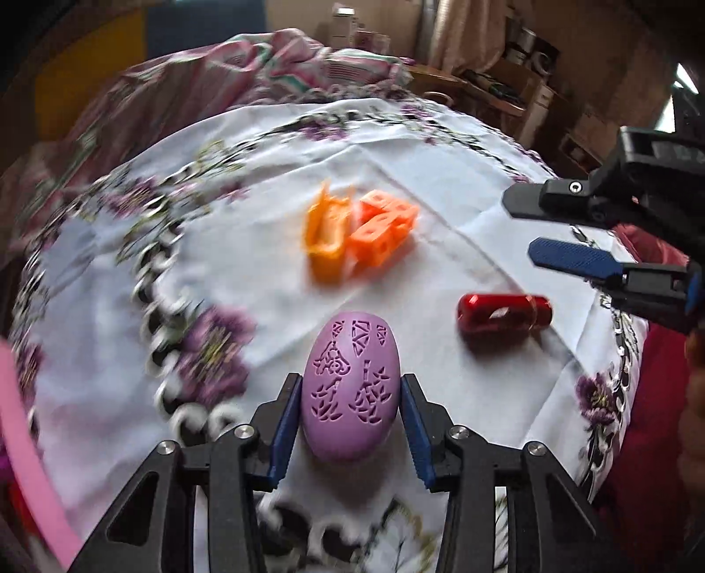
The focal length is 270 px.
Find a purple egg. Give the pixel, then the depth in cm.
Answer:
(350, 388), 9.9 cm

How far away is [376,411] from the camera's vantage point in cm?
9.4

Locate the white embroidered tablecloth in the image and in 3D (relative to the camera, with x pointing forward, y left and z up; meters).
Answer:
(441,185), at (0.248, -0.094, 0.126)

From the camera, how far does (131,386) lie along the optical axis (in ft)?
0.38

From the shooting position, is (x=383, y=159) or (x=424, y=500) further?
(x=383, y=159)

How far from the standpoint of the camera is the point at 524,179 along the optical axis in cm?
30.0

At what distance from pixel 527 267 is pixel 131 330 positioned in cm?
31.1

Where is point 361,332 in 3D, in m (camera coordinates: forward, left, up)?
(0.116, -0.005, -0.010)

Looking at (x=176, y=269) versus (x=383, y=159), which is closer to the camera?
(x=176, y=269)

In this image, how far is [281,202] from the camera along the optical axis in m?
0.21

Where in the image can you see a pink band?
(22, 419)

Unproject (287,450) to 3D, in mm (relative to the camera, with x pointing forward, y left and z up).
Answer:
(79, 21, -47)

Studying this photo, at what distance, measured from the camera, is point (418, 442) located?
3.04 inches

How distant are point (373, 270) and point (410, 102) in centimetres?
44.4

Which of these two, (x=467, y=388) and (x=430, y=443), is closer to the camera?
(x=430, y=443)

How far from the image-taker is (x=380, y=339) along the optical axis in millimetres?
116

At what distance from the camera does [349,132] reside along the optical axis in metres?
0.29

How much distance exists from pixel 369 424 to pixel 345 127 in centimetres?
34.2

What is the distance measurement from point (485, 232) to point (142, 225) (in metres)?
0.31

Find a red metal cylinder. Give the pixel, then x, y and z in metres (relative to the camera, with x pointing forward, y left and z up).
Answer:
[502, 318], at (0.146, -0.093, -0.006)

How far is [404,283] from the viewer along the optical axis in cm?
17.6
